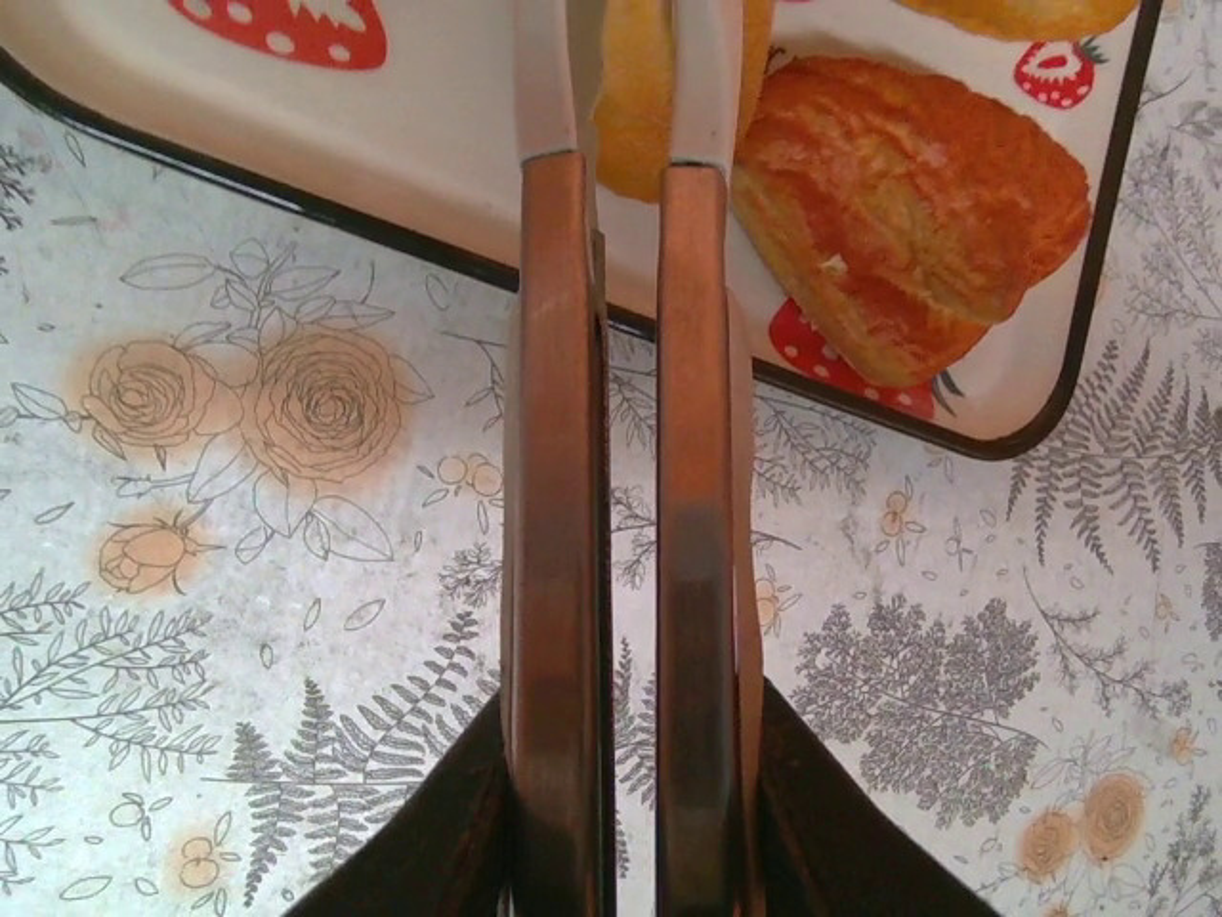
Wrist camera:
Can the hand, opened 70 mm, get around the brown pastry @ (905, 205)? Return JSON.
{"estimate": false}
Say the depth of the tray @ (379, 132). Measure in millimeters. Return JSON.
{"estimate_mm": 195}
What is the direct line distance between the tray @ (379, 132) and the brown pastry @ (905, 205)? Measure in millimeters. Return JSON.
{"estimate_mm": 150}
